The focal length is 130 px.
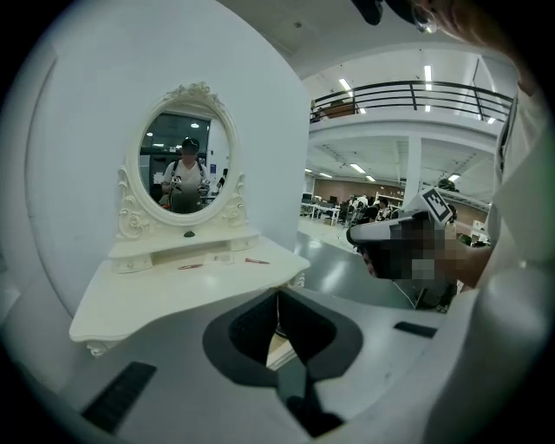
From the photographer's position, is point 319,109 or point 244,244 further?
point 319,109

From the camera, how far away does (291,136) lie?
0.905 m

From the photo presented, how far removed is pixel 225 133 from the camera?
0.608 metres

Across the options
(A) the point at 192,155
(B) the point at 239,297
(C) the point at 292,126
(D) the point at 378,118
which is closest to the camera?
(B) the point at 239,297

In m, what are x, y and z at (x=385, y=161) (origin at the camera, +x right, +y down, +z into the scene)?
(3.542, -1.984, 3.272)

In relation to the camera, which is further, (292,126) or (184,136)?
(292,126)

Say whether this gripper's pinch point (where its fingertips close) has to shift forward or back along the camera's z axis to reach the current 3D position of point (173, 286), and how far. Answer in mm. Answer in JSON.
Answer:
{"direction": "forward", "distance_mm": 260}

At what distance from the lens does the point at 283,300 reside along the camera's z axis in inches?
3.77

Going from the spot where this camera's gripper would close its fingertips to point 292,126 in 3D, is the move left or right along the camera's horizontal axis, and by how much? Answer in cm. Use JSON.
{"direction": "right", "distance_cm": 12.5}

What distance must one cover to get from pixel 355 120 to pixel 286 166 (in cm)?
252.3

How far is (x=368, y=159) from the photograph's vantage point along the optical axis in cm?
362.5

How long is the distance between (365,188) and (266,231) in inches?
213.26

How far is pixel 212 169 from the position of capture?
0.627 m

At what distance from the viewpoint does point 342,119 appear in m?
2.216

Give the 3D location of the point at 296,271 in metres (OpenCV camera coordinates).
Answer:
(0.092, 0.220, 0.565)

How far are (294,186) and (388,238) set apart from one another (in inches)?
38.04

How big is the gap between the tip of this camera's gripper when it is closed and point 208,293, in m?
0.400

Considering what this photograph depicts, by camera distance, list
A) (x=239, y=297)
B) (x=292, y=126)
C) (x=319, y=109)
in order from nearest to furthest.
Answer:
(x=239, y=297) < (x=292, y=126) < (x=319, y=109)

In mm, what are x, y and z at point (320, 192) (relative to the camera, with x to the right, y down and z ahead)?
(1812, -1258, 5084)

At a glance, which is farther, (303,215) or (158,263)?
(303,215)

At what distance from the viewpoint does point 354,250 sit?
286.2 centimetres

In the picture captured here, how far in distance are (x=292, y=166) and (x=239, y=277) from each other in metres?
0.878

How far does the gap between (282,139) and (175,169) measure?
717 millimetres

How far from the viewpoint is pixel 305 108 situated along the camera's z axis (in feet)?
3.053

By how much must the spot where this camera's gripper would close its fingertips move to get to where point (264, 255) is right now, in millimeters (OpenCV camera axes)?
(-69, 118, 568)

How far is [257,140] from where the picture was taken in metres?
0.726

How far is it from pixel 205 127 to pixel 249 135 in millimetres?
249
